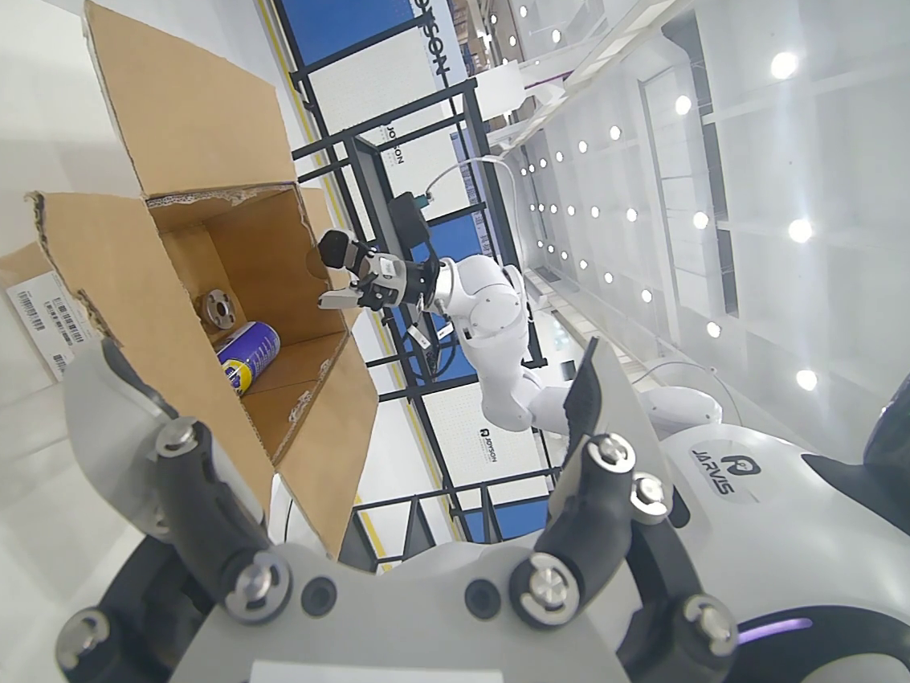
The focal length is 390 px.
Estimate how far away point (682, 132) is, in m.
4.195
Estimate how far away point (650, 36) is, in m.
4.079
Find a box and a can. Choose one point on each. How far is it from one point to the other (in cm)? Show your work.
Box: at (217, 155), depth ≈ 34.3 cm
Can: at (245, 355), depth ≈ 47.4 cm
Difference across the image ≈ 19.3 cm
Depth difference = 47.4 - 34.3 = 13.1 cm
Straight-line distance = √(difference across the image² + depth difference²) = √(19.3² + 13.1²) = 23.3 cm
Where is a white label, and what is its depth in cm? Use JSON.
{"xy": [52, 317], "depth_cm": 29.0}
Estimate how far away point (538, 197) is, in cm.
623.4
